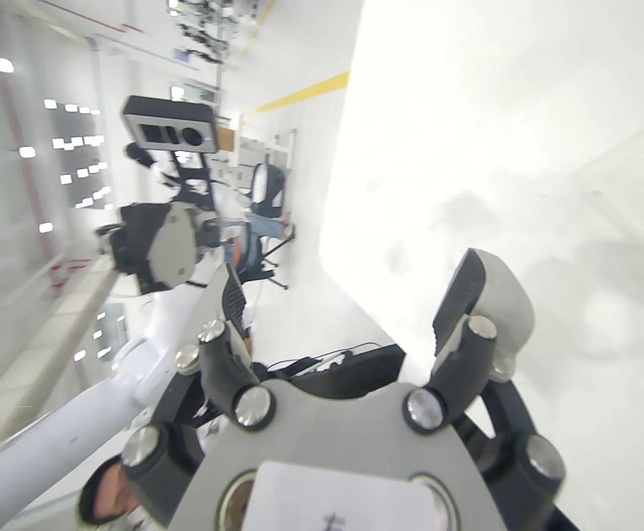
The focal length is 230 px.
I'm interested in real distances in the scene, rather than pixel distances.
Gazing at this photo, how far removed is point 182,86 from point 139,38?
93.7 cm

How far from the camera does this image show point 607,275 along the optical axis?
0.516 ft

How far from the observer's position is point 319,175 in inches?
79.59

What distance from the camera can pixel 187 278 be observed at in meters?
0.177

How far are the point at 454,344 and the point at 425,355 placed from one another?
25.0 cm

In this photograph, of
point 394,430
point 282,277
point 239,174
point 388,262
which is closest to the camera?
point 394,430

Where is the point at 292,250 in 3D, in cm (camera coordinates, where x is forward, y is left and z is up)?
(262.6, 56.5, -2.2)

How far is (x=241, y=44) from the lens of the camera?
4.411 meters

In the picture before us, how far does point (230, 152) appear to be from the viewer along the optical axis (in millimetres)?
2465

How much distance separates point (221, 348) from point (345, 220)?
1.266 ft

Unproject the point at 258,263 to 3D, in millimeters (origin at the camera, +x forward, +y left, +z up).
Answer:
(2369, 875, -164)

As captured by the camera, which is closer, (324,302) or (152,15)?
(324,302)

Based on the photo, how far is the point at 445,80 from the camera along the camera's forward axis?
0.873ft

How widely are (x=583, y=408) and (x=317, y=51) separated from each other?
2671 mm

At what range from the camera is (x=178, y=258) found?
0.167 m

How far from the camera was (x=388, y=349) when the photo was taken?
0.868 meters

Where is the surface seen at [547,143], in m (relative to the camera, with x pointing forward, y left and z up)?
(0.187, -0.172, 0.087)

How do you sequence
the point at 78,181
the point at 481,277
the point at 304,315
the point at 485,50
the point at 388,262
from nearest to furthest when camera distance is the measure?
the point at 481,277 → the point at 485,50 → the point at 388,262 → the point at 304,315 → the point at 78,181

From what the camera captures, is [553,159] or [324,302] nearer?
[553,159]

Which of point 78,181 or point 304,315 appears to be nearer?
point 304,315

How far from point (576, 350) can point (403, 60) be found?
1.278 ft

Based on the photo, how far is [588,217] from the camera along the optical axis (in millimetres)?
166

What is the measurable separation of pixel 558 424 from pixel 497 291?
202mm
